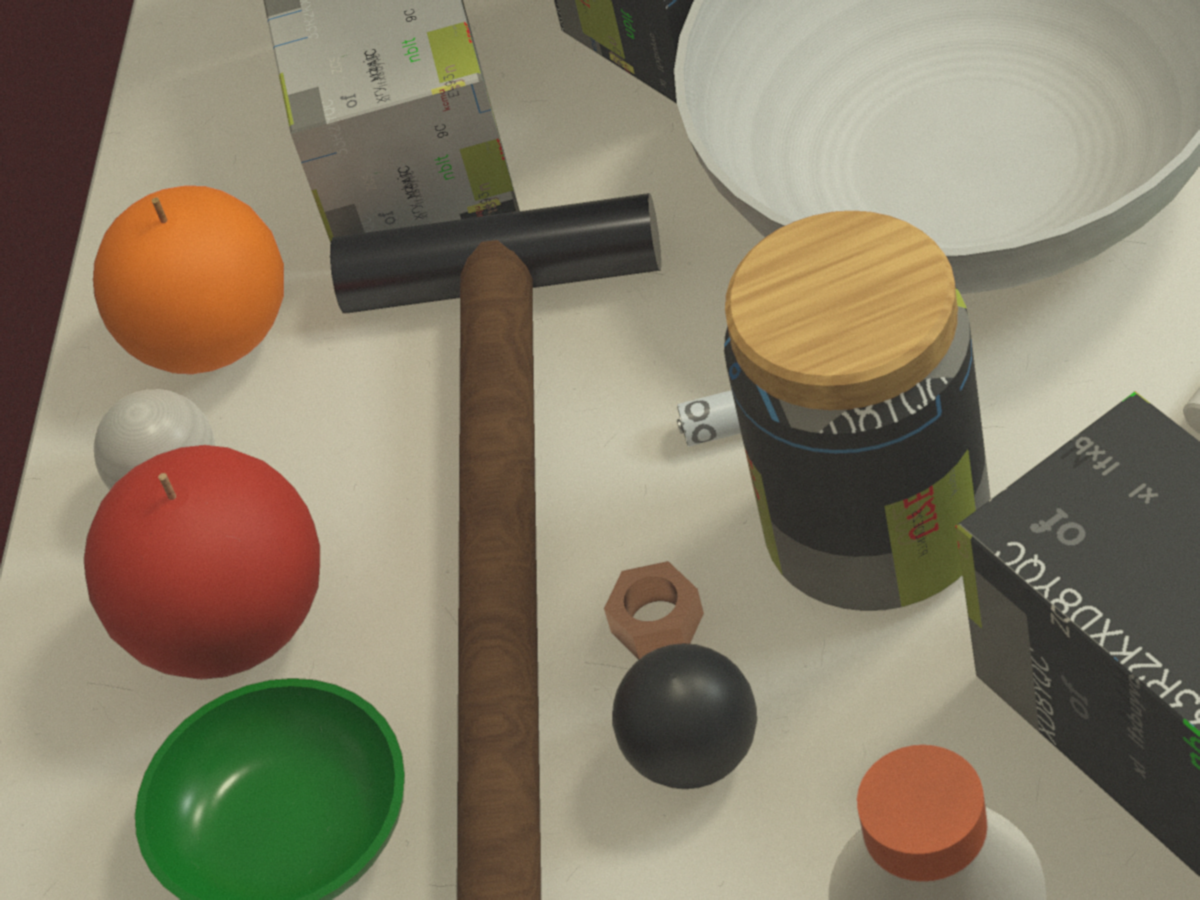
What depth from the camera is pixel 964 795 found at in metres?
0.703

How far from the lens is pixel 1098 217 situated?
92.1cm

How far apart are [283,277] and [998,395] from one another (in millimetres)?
245

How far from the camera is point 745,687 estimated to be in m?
0.871

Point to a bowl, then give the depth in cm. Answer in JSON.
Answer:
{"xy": [950, 119], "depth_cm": 103.3}

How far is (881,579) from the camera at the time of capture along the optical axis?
2.941 ft

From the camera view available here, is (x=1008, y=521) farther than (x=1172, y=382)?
No

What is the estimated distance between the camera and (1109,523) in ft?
2.712

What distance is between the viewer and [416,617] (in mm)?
946

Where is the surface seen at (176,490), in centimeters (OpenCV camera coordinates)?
(-12.9, 1.2, 90.6)

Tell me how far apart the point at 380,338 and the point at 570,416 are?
8.0 centimetres

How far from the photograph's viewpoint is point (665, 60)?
1050 mm

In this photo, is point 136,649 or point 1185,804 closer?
point 1185,804

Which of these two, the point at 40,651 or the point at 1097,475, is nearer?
the point at 1097,475

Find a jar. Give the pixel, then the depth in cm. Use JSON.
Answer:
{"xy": [856, 407], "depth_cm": 83.7}

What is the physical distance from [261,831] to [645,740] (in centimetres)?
12.6

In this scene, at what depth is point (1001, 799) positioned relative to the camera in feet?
2.848

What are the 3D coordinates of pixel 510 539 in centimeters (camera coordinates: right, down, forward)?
(-2.8, 2.8, 92.8)

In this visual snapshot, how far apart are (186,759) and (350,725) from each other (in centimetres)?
5.1
